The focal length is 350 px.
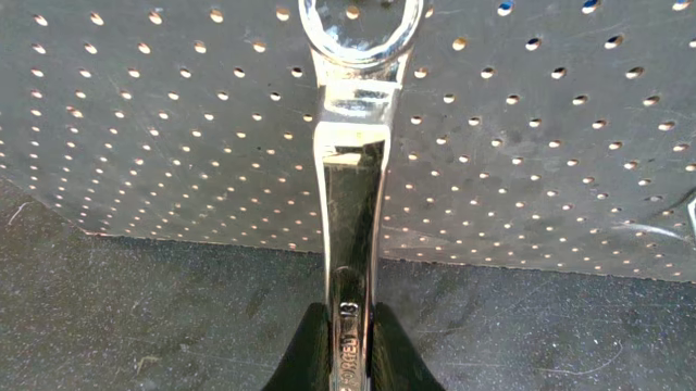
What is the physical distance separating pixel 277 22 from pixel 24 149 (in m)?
0.214

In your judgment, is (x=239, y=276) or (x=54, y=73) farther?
(x=239, y=276)

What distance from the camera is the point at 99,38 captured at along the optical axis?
150 mm

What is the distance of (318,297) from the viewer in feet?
0.946

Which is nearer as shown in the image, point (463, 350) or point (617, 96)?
point (617, 96)

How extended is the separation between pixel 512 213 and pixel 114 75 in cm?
23.1

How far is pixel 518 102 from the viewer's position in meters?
0.148

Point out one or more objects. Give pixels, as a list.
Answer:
- wrench (350, 196)

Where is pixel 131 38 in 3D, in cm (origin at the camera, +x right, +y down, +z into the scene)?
(-8.9, -6.7, 14.8)

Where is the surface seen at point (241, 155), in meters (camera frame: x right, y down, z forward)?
(-0.058, -0.024, 0.206)

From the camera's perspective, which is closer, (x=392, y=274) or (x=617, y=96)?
(x=617, y=96)

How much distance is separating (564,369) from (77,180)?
1.230 ft

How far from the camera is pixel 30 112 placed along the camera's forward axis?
19.9cm

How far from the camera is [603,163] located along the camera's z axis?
0.171 m

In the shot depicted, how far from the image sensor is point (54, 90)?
181 mm

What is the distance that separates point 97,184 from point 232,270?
12.3 centimetres

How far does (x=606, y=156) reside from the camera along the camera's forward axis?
0.167 metres

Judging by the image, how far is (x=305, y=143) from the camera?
189mm
